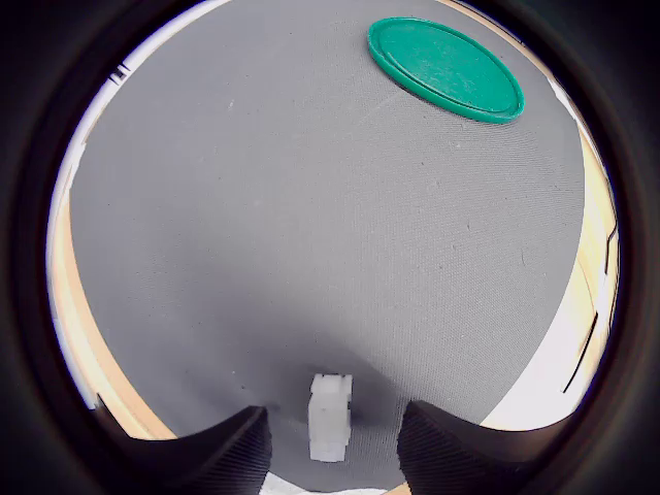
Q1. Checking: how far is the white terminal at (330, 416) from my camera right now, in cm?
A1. 6.5 centimeters

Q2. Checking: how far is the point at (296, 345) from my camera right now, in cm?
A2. 8.8 centimeters

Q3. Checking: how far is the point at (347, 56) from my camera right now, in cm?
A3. 9.5 centimeters

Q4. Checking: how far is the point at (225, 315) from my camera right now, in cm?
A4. 9.0 centimeters

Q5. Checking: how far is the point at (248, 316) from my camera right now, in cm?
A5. 9.0 centimeters

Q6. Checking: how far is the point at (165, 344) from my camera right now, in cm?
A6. 9.1 centimeters

